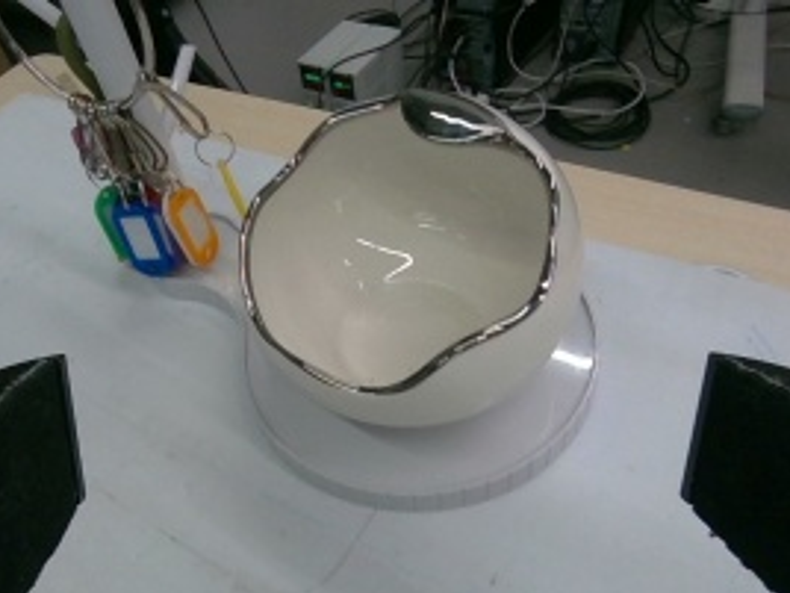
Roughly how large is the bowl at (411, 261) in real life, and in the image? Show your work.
Real size: about 12.3 cm
Edges: (302, 389), (528, 136)
Size in pixels = sqrt((528 - 302)^2 + (389 - 136)^2) = 339 px
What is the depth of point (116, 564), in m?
0.28
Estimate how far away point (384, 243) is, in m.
0.30
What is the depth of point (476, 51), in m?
1.49
